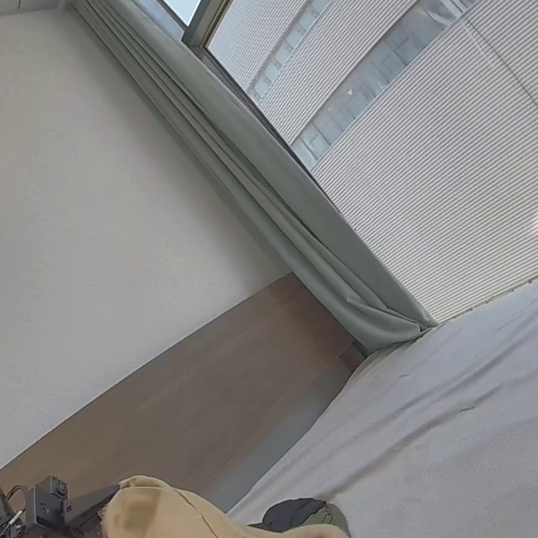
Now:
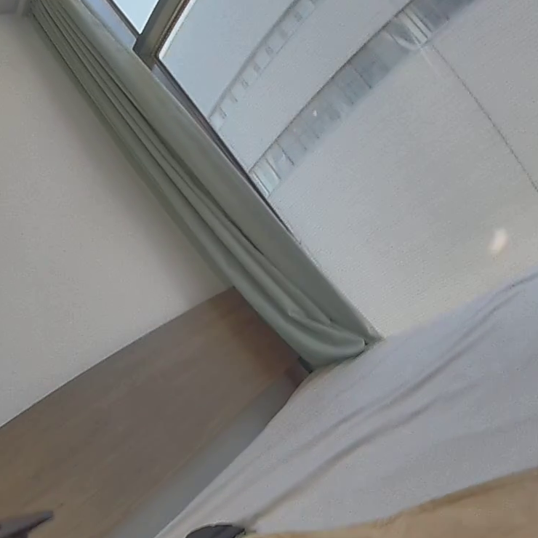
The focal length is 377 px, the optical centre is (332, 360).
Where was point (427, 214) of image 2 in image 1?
[481, 202]
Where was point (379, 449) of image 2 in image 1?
[449, 430]
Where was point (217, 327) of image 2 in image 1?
[278, 312]
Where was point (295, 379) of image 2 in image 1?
[351, 363]
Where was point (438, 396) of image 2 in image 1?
[502, 382]
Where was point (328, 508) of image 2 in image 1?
[406, 483]
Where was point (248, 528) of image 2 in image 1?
[328, 502]
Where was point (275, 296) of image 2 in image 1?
[334, 283]
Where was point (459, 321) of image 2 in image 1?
[516, 309]
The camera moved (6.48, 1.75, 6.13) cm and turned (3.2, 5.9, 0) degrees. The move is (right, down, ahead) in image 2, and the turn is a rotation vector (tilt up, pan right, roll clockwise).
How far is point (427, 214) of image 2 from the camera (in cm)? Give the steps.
In image 1: (481, 202)
Lens distortion: too large to triangulate
Depth by eye: about 113.2 cm
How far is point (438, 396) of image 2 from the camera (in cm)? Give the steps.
In image 1: (502, 382)
Lens distortion: too large to triangulate
Depth by eye: about 62.4 cm
